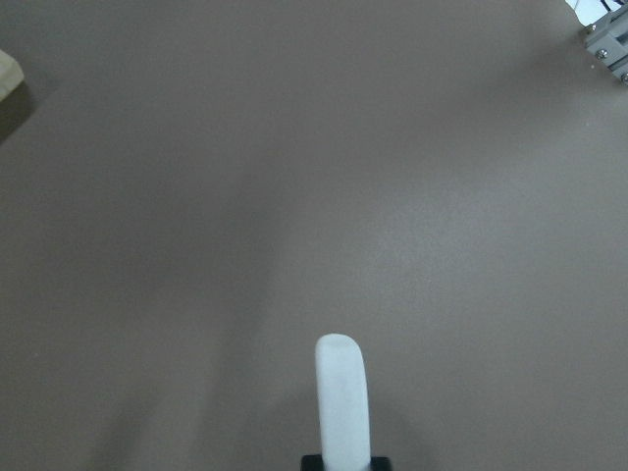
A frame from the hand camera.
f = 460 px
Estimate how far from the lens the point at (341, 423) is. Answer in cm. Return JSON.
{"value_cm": 14.2}
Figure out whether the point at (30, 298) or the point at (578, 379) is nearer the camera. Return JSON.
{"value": "point at (30, 298)"}
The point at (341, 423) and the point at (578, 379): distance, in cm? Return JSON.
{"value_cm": 25.4}
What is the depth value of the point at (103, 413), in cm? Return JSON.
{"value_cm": 21.7}
